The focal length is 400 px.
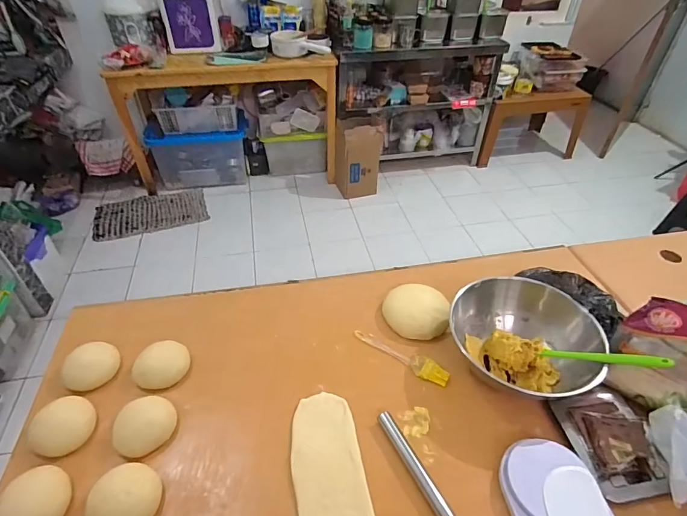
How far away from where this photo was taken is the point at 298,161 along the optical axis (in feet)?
8.597

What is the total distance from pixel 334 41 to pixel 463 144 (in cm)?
106.8

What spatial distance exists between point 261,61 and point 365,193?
91.9cm

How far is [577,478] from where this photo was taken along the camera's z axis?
0.592 metres

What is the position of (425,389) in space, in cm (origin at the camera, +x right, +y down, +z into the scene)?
(15.2, 24.2, 74.3)

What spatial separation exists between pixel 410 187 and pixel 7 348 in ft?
6.995

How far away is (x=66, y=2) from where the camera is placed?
83.43 inches

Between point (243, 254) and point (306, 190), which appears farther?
point (306, 190)

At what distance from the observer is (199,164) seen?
249.7 centimetres

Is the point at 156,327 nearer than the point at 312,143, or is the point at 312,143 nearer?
the point at 156,327

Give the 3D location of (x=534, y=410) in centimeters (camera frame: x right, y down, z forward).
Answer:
(33.3, 26.6, 70.0)

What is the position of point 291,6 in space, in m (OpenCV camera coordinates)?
(-0.288, -1.405, 2.251)

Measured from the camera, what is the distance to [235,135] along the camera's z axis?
248.7 cm

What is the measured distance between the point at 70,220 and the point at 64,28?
41.20 inches

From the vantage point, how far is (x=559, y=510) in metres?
0.564

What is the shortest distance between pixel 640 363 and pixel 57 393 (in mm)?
987

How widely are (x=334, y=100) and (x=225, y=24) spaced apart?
2.479 ft

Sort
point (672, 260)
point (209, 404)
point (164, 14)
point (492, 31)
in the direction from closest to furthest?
point (209, 404), point (672, 260), point (164, 14), point (492, 31)

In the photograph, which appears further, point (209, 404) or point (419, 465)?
point (209, 404)

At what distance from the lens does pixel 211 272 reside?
200.4cm

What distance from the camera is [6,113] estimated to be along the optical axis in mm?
1660

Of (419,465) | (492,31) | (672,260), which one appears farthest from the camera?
(492,31)

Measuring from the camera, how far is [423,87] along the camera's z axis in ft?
7.993
